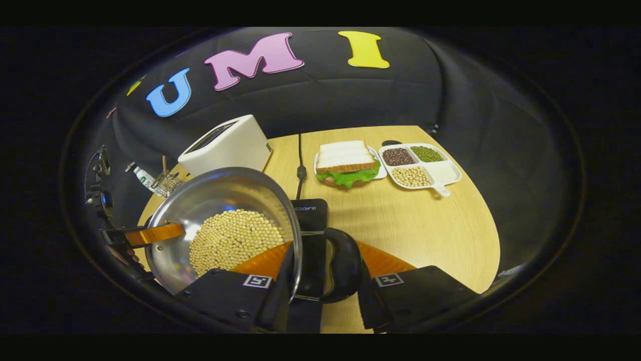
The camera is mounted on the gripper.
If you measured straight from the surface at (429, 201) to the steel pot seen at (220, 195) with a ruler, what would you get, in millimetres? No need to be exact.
348 millimetres
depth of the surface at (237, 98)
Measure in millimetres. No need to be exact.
393 millimetres
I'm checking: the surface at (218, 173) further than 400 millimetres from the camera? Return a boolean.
false
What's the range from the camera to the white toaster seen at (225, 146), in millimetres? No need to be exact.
211 millimetres
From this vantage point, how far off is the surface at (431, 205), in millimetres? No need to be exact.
199 millimetres
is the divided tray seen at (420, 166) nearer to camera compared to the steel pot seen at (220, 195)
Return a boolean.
false
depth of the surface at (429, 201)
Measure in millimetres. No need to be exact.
205 millimetres
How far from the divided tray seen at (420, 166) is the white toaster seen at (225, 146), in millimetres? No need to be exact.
372 millimetres
